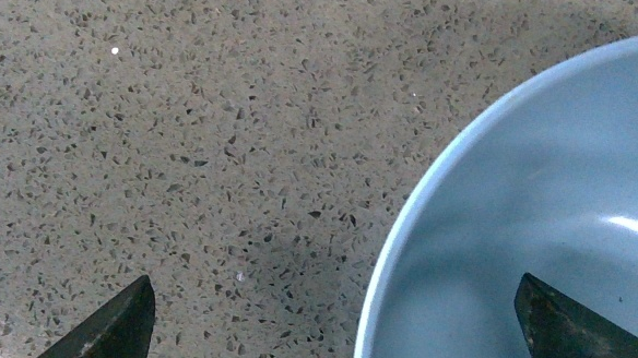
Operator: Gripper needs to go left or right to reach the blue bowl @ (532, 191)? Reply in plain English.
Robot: Easy: right.
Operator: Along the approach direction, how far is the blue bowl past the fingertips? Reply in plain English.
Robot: 2.3 centimetres.
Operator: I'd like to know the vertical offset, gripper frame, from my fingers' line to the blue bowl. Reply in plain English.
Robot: Roughly 1.3 centimetres up.
